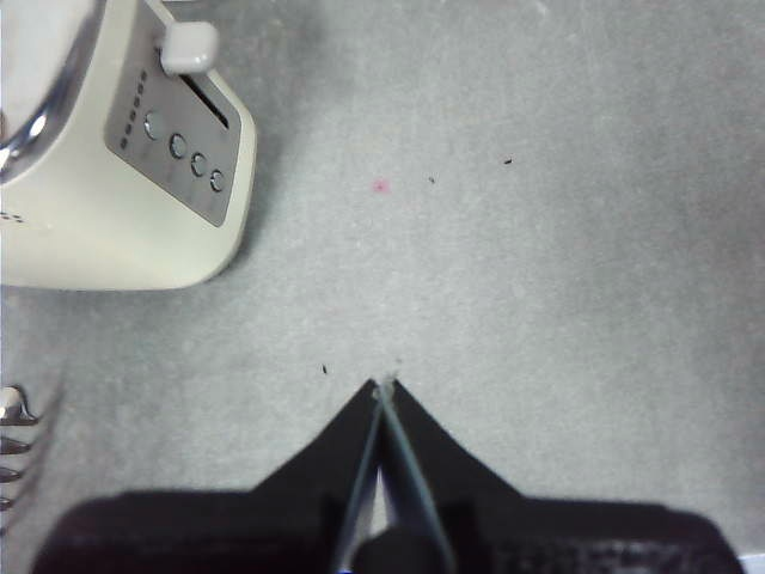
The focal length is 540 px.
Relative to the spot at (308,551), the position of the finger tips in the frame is higher.
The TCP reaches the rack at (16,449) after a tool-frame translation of 26.1 cm left, 16.9 cm down and 19.3 cm forward.
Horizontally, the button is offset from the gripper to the left.
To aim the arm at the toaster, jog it 13.4 cm left and 2.6 cm up.
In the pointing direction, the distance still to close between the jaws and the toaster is 14.2 cm.
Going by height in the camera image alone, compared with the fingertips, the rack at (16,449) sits lower.
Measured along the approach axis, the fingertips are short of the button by 18.8 cm.
